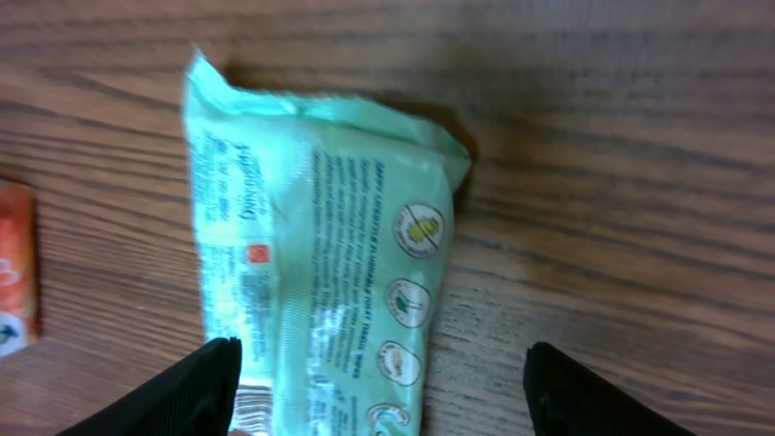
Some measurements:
Is the separation between the red packet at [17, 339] and the tool tip below 0.1 m? Reply YES or NO.
=> NO
Is the separation between the pasta package at [329, 173] and the tool tip below 0.1 m? Reply YES or NO.
=> YES
